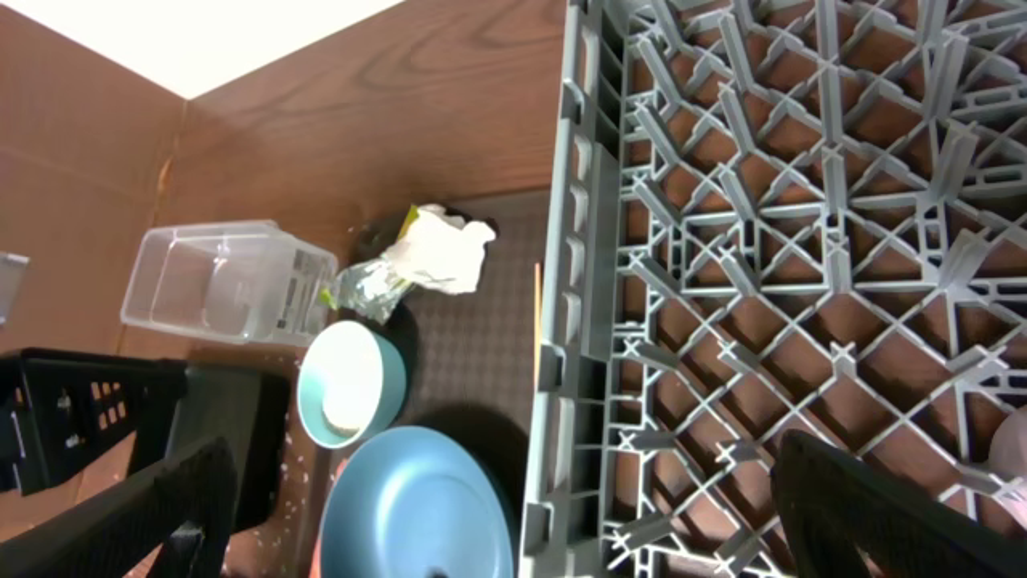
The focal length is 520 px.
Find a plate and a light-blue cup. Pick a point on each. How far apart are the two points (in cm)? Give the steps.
Plate: pixel (414, 524), depth ~ 46.1 cm
Light-blue cup: pixel (350, 370), depth ~ 53.5 cm
Difference across the image ~ 14.8 cm
Depth difference = 53.5 - 46.1 = 7.4 cm
Straight-line distance = sqrt(difference across the image**2 + depth difference**2) = sqrt(14.8**2 + 7.4**2) = 16.5 cm
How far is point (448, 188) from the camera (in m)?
0.552
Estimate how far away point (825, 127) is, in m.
0.332
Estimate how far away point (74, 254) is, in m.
0.862
